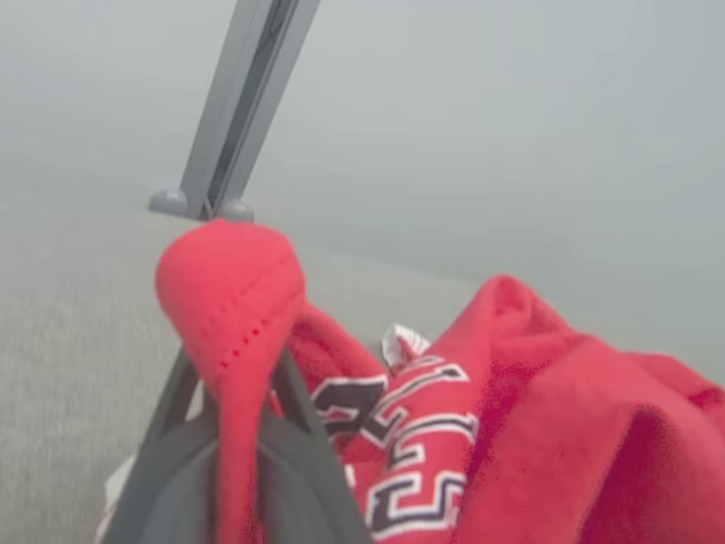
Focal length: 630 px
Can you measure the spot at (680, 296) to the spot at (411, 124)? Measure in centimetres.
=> Approximately 48.7 cm.
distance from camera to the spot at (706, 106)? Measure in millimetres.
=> The camera is 759 mm from the spot at (706, 106).
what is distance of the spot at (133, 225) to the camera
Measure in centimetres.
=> Close to 33.6 cm.
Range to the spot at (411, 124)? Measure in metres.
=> I'd estimate 0.688 m.
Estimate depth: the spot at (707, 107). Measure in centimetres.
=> That's 75.9 cm.
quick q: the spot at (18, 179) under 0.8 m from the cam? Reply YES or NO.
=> YES
